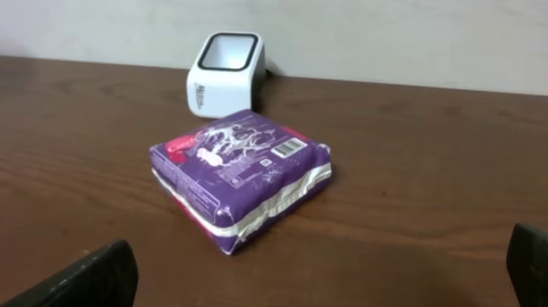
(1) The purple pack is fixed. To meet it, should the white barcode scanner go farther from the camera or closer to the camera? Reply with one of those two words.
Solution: closer
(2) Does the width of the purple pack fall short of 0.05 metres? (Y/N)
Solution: N
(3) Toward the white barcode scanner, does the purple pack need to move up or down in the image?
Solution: up
